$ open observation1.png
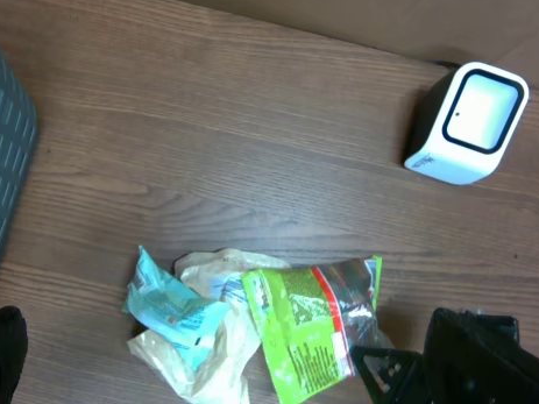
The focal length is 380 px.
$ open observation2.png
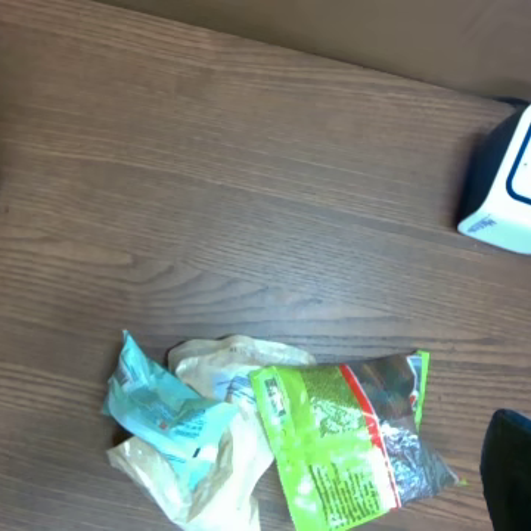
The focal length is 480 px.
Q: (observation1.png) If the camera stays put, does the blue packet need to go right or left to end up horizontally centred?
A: right
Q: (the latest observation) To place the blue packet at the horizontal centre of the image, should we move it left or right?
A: right
